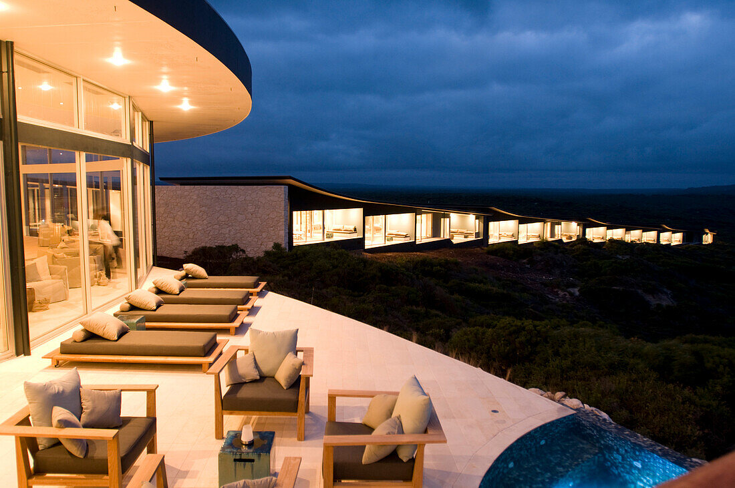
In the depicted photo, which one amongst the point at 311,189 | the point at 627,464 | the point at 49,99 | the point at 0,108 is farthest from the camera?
the point at 311,189

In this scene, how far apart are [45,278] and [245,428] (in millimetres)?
5403

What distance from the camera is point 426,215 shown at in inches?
1228

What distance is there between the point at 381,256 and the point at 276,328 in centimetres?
1548

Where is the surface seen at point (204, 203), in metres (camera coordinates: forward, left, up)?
(18.22, 6.03, 1.49)

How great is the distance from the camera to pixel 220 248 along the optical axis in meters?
17.7

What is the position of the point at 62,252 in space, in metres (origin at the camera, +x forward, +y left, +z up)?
(7.83, 4.86, -0.13)

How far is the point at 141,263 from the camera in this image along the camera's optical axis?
12.2m

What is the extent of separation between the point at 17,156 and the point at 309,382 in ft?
15.7

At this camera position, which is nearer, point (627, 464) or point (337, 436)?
point (337, 436)

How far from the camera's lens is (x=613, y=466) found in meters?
4.96

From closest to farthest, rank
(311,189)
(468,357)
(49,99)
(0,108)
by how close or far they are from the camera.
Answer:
1. (0,108)
2. (49,99)
3. (468,357)
4. (311,189)

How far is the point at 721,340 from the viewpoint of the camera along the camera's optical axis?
12.8 metres

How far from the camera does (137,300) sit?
8.04 metres

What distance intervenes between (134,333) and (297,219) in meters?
14.6

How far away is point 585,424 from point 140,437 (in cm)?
460

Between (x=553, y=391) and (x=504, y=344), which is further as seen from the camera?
(x=504, y=344)

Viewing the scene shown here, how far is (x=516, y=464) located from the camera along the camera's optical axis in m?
4.70

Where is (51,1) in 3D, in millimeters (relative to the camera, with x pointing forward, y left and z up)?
(4836, 3105, 2392)

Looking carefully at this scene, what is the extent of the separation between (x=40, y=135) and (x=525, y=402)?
743 centimetres

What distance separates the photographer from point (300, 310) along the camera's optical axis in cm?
1008

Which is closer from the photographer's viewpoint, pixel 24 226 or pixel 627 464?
pixel 627 464

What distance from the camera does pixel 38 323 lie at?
737cm
